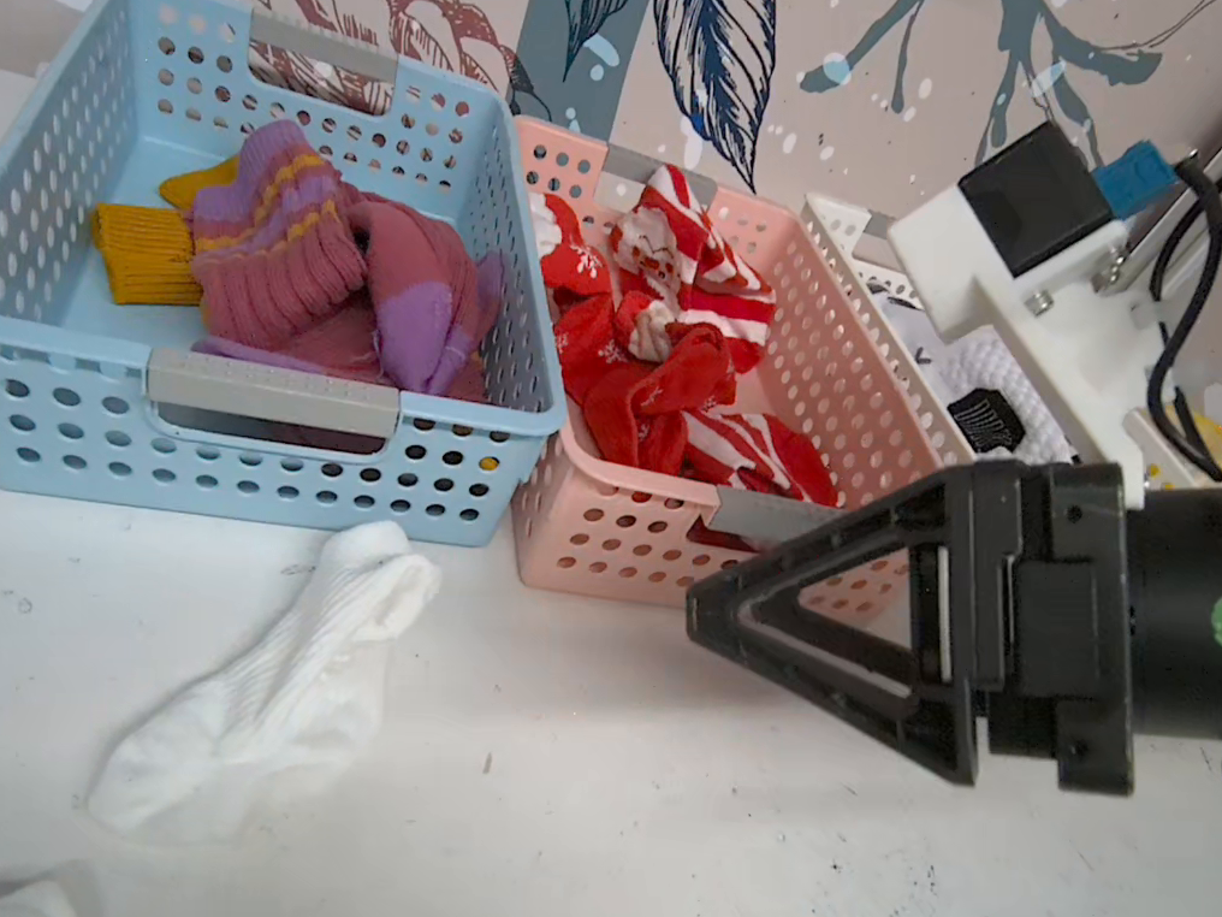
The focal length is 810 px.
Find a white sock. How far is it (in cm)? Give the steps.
Position in the image: (279, 717)
Edge pixels: (234, 660), (343, 771)
Size in the image = √((343 − 234)² + (771 − 660)²) = 156 px
Actual size ≈ 5.4 cm
Depth = focal length × actual size / size in the image = 810 × 5.4 / 156 = 28.0 cm
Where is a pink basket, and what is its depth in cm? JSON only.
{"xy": [607, 518], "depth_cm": 33.3}
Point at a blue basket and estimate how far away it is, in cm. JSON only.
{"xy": [111, 416], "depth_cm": 27.9}
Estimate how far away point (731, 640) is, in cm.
21.4
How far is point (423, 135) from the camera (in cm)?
50.0
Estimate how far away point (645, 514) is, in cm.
33.3
